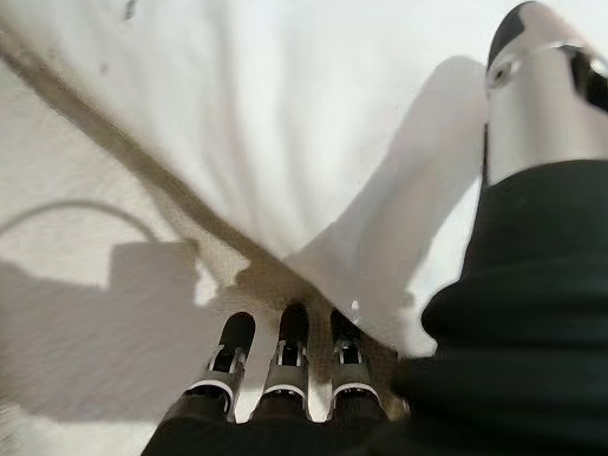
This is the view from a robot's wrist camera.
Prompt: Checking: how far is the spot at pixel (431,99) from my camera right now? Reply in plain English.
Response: Seen from the camera, the spot at pixel (431,99) lies at a depth of 13cm.

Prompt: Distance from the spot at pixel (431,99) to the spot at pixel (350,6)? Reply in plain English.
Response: The spot at pixel (431,99) lies at a distance from the spot at pixel (350,6) of about 4cm.

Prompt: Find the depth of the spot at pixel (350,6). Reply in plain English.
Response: The distance between the camera and the spot at pixel (350,6) comes out to 13cm.

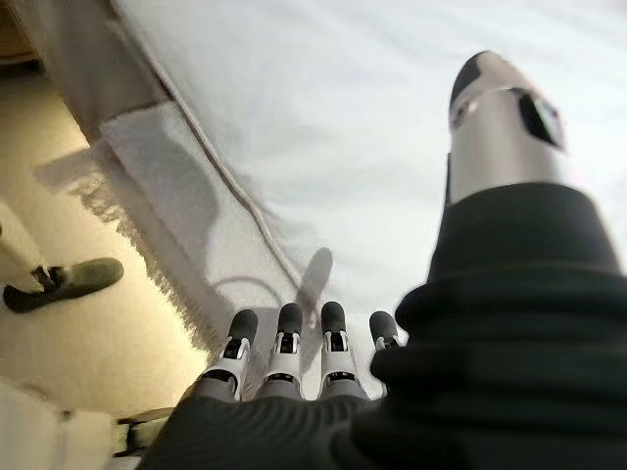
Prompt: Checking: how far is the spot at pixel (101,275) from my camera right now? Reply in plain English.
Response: Seen from the camera, the spot at pixel (101,275) lies at a depth of 57cm.

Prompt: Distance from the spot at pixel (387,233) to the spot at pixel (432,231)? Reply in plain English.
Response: The spot at pixel (387,233) lies at a distance from the spot at pixel (432,231) of about 4cm.

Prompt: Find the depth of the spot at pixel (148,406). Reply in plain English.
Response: The distance between the camera and the spot at pixel (148,406) comes out to 51cm.

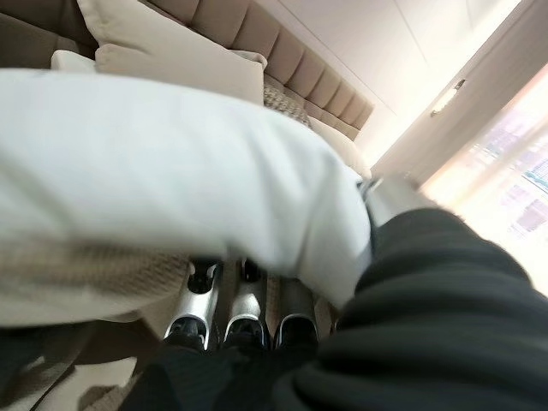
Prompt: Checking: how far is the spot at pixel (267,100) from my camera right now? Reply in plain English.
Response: Seen from the camera, the spot at pixel (267,100) lies at a depth of 112cm.

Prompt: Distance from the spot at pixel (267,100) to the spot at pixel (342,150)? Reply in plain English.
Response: The spot at pixel (267,100) lies at a distance from the spot at pixel (342,150) of about 58cm.

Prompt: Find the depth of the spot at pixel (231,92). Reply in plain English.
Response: The distance between the camera and the spot at pixel (231,92) comes out to 97cm.

